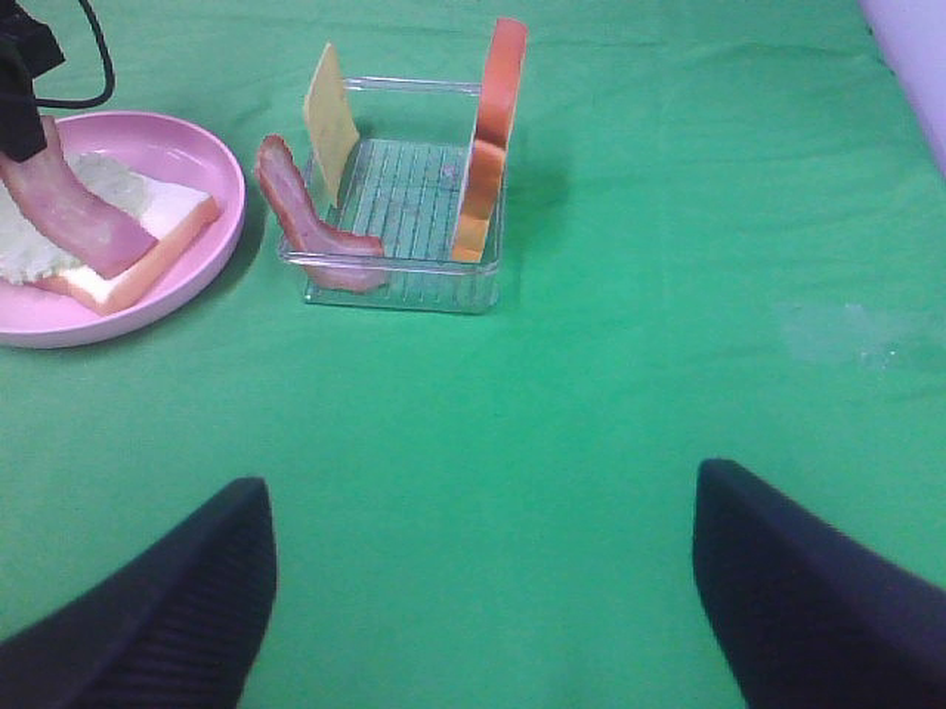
Query: How far forward of the tool tip is the bacon located at (77,220), along the tool axis (cm)? Round it. Format: JSON
Result: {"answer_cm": 35}
Query: 58 cm forward along the gripper axis — would that still leave it short of the bread slice located at (179,210)? Format: JSON
Result: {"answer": false}
Query: does the tool need to go right to center on the bacon located at (77,220)
Format: JSON
Result: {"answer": false}
